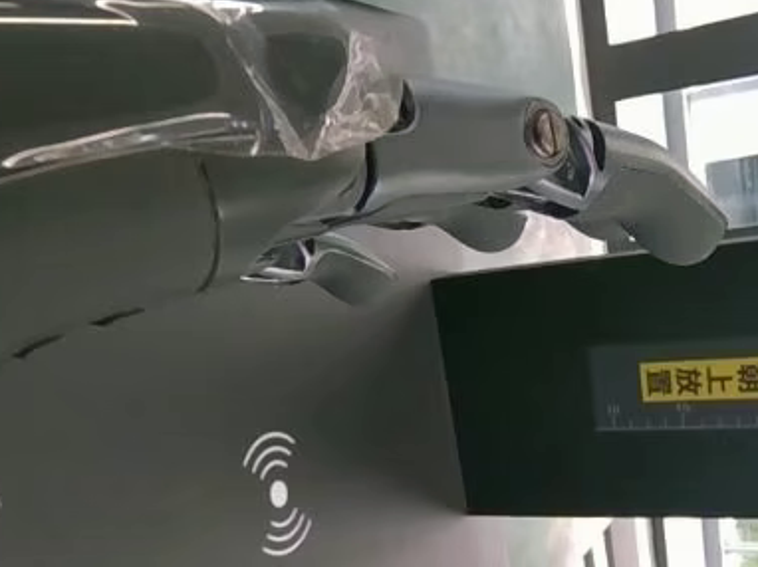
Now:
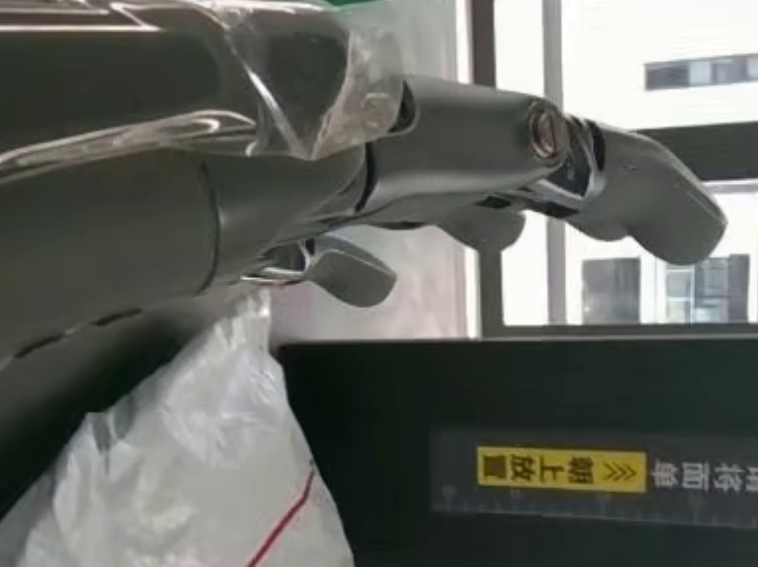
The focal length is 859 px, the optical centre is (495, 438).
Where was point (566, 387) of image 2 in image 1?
[727, 292]
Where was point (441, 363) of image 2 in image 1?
[585, 282]
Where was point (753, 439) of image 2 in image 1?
out of view
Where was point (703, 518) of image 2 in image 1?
out of view
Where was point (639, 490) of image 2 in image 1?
out of view
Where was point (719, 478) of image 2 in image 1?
out of view
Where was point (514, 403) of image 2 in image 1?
[673, 314]
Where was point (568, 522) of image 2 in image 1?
[739, 433]
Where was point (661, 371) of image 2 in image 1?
out of view
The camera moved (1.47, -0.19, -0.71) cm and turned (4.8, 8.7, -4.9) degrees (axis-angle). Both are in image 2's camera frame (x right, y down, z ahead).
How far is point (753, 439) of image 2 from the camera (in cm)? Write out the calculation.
Match in image 1: out of view, so can't triangulate
Depth ≈ 37.9 cm
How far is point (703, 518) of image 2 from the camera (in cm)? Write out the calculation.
Match in image 1: out of view, so can't triangulate
Depth ≈ 38.8 cm
